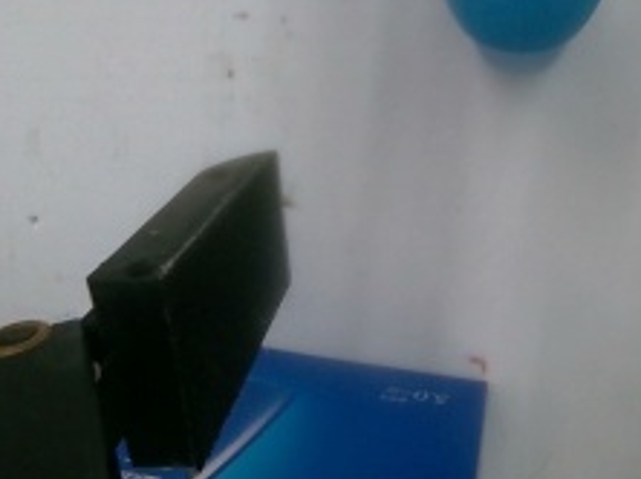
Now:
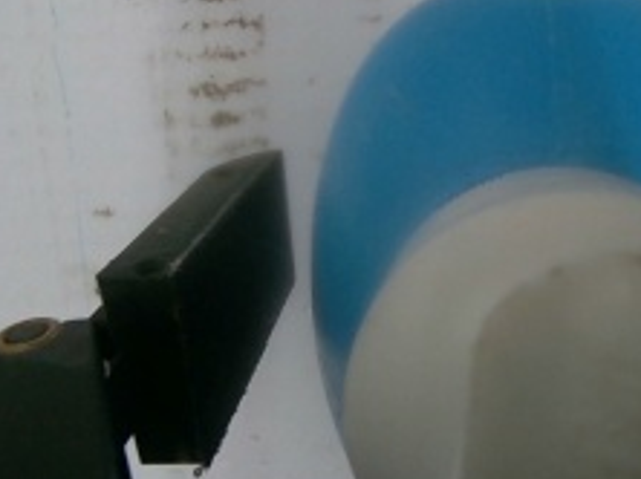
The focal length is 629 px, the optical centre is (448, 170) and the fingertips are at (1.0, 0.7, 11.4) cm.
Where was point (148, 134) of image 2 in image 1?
out of view
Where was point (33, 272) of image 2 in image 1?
[187, 57]
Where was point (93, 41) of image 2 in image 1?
out of view
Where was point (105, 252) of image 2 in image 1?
[239, 45]
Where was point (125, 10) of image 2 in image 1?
out of view
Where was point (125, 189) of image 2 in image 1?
out of view
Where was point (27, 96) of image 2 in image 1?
out of view
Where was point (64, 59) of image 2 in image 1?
out of view
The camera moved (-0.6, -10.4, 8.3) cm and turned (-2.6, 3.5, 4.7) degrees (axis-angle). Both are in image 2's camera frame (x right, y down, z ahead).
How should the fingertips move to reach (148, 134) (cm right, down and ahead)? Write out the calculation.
Same point in image 1: out of view, so can't triangulate
Depth ≈ 23.2 cm
Right of the camera = (x - centre x) × depth / focal length = (148 - 448) × 23.2 / 629 = -11.1 cm
Down from the camera = (y - centre y) × depth / focal length = (134 - 170) × 23.2 / 629 = -1.3 cm
Offset = (right, down, depth) - fingertips = (-11.1, -1.3, 23.2) - (1.0, 0.7, 11.4) = (-12.1, -2.0, 11.8) cm
Would the fingertips close on that exact spot? no
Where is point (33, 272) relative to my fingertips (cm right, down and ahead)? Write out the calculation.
Same point in image 1: (187, 57)
Lens distortion: small
Without the rotation = (187, 57) rotated by (2.6, -3.5, -4.7) degrees = (128, 48)
Parallax in y = 48 - 272 = -224 px
Pixels from centre = 48 - 170 = -122 px
Depth = (focal length × move down - pixels from centre × move ahead) / parallax = (629 × (-10.4) - (-122) × 8.3) / (-224) = (-6541.6 - (-1012.6)) / (-224) = -5529 / (-224) = 24.7 cm
Right of the camera ≈ -16.5 cm
Down from the camera ≈ 4.0 cm
Offset = (right, down, depth) - fingertips = (-16.5, 4.0, 24.7) - (1.0, 0.7, 11.4) = (-17.5, 3.3, 13.3) cm
Would the fingertips close on that exact spot? no
